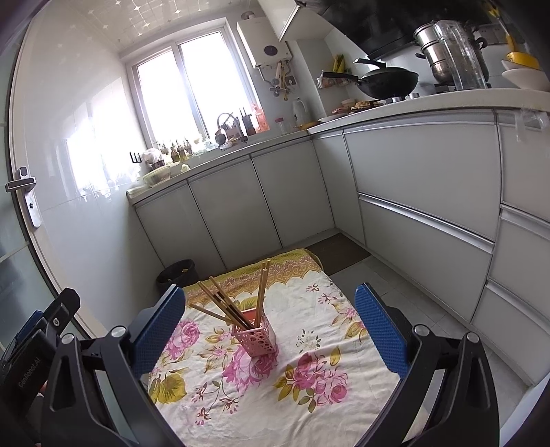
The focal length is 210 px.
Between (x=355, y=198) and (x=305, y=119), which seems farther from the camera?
(x=305, y=119)

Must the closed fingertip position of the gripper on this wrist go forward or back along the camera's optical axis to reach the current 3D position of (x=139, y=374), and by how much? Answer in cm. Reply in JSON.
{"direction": "back", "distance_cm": 7.3}

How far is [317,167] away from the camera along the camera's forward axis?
4.292 ft

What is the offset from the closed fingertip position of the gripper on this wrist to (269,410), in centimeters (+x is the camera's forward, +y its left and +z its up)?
(17.6, 0.5, -32.8)

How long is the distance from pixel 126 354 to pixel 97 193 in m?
1.10

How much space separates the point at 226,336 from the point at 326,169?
107.6cm

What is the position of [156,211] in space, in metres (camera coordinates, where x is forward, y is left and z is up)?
(1.185, 0.717, 0.096)

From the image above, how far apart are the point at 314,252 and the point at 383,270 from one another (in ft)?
1.71

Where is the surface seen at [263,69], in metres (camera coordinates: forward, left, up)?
(1.459, 0.070, 1.358)

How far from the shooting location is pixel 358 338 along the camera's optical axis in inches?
15.74

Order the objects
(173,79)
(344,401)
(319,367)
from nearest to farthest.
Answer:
1. (344,401)
2. (319,367)
3. (173,79)

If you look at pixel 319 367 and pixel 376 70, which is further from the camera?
pixel 376 70

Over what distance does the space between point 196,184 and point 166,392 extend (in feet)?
3.55

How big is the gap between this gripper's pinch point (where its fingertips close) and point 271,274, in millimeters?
655

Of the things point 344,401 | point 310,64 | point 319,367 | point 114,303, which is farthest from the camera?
point 310,64

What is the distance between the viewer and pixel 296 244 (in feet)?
4.78

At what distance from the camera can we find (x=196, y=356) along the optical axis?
493 mm

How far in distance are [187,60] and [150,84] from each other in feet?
1.42

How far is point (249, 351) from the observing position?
44.8 centimetres

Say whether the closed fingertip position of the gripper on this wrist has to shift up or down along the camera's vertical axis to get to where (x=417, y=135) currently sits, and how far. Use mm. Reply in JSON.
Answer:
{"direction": "up", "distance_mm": 309}

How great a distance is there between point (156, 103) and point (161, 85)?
190 millimetres

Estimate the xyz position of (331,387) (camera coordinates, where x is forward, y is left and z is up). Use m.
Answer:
(0.316, -0.119, -0.314)

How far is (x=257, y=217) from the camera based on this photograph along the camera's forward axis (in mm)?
1332

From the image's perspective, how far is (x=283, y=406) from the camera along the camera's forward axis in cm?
30.7

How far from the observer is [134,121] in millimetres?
1435

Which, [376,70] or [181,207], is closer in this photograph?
[376,70]

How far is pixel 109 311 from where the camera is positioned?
61.5cm
